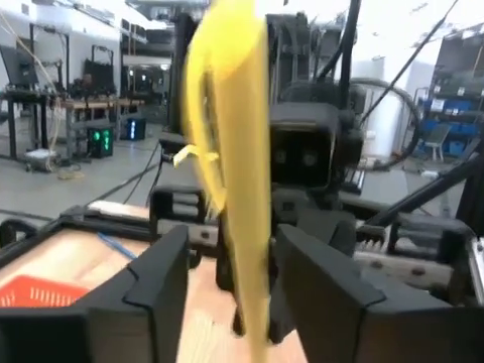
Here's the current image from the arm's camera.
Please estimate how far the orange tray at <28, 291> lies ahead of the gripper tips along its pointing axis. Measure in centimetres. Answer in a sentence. The gripper's remaining advance to be level with the orange tray at <28, 291> is 22.4 centimetres.
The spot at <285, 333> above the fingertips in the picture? No.
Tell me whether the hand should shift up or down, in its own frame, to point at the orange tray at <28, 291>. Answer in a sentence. To aim directly at the orange tray at <28, 291>, the end effector must shift, in its own frame, down.
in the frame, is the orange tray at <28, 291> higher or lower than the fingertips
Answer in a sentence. In the frame, the orange tray at <28, 291> appears lower than the fingertips.
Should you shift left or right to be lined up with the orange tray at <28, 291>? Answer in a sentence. In this image, the orange tray at <28, 291> sits on the gripper's left.
